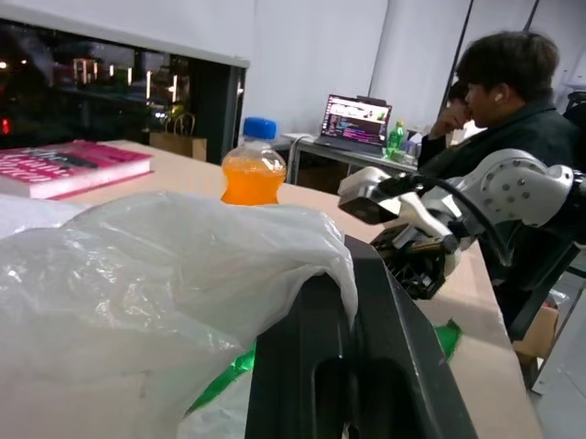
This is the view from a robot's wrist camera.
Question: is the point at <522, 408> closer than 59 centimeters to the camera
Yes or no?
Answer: yes

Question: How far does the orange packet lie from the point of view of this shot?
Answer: no orange packet visible

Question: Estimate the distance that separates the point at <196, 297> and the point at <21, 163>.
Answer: around 57.9 centimeters

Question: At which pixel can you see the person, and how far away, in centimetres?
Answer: <512, 111>, 90.9 centimeters

